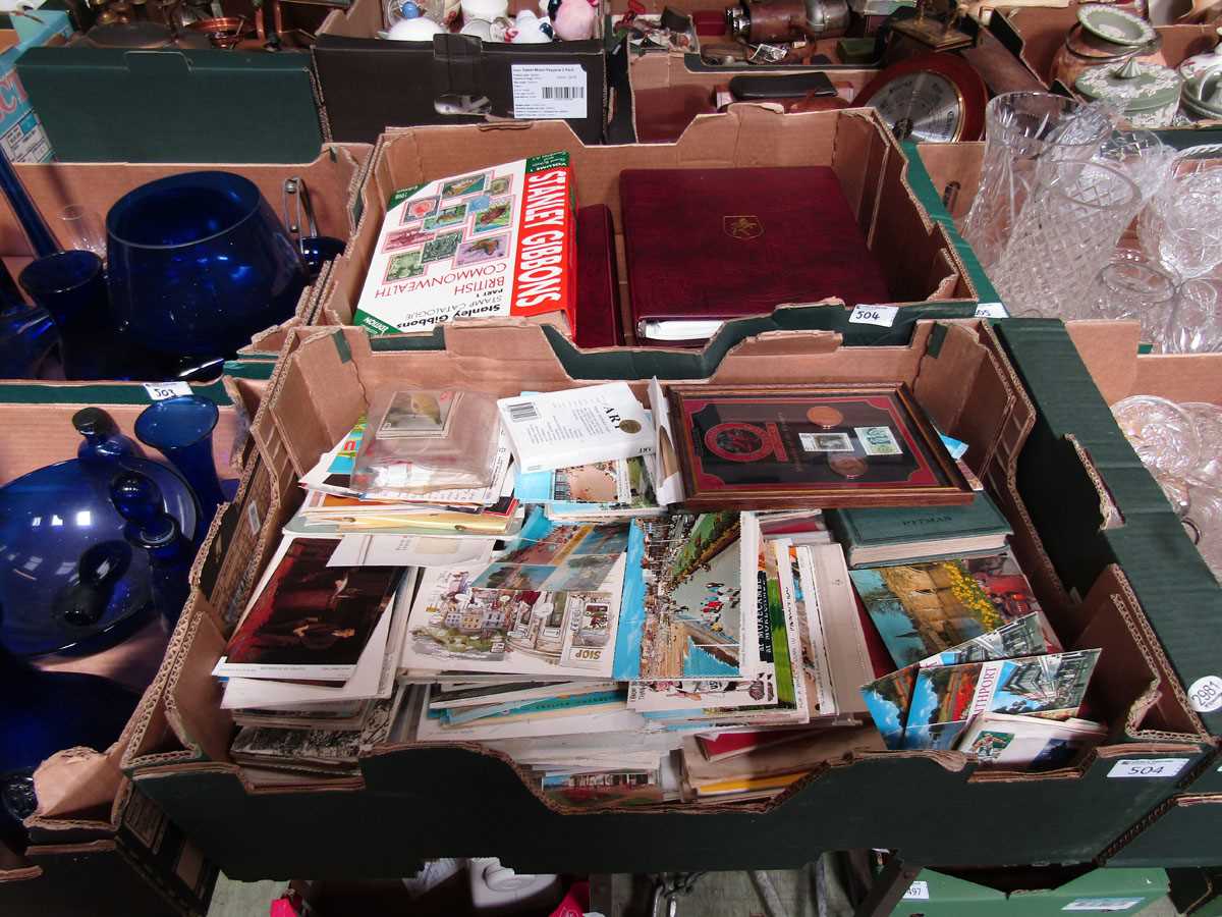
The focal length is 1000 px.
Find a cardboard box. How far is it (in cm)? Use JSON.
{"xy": [659, 832], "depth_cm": 54.5}
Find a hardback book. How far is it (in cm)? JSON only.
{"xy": [737, 247], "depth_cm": 78.3}
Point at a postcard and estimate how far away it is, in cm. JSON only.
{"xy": [945, 603], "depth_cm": 59.3}
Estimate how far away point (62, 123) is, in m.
0.939
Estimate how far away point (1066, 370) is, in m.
0.635
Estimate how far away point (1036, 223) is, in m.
0.760
